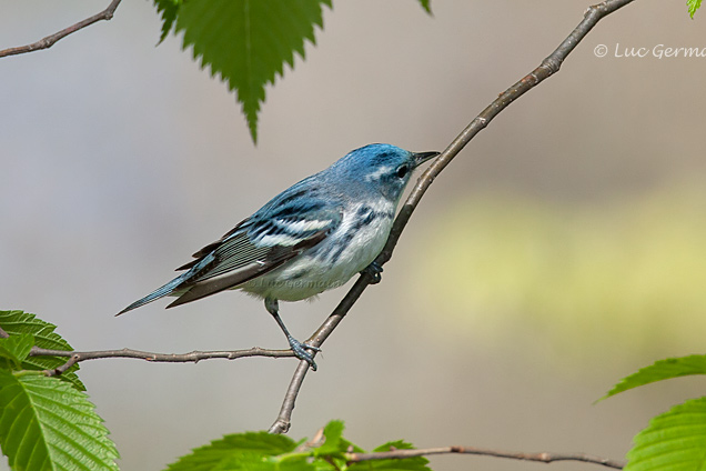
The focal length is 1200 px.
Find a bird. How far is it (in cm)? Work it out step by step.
Position in the image: (303, 237)
Opposite edges: (117, 314), (439, 152)
Span in pixels = √((439 - 117)² + (314 - 152)²) = 360 px
True span ≈ 11.2 cm
Depth = focal length · true span / span in pixels = 1200 · 11.2 / 360 = 37.3 cm
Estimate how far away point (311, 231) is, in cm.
37.0
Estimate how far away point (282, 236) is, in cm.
37.4
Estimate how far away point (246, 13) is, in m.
0.248
